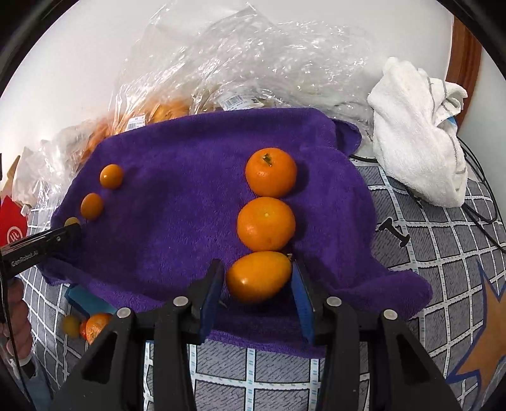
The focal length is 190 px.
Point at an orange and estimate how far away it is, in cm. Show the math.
Position in the image: (266, 221)
Opposite edges: (237, 224), (295, 224)
Size in pixels = 295 − 237 = 58 px
Real size ≈ 4.0 cm
Depth = focal length × real size ÷ size in pixels = 190 × 4.0 ÷ 58 = 13.1 cm
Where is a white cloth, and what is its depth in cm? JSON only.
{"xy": [417, 149], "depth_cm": 12.4}
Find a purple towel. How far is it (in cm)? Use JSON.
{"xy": [155, 239], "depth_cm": 15.9}
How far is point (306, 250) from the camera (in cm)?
13.5
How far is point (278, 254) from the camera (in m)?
0.113
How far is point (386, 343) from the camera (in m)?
0.046
